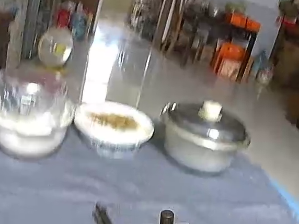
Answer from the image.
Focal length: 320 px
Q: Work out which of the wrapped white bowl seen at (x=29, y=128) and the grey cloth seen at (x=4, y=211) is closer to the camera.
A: The grey cloth
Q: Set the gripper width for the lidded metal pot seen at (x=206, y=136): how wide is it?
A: ~196 millimeters
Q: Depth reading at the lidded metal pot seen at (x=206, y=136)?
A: ~681 millimeters
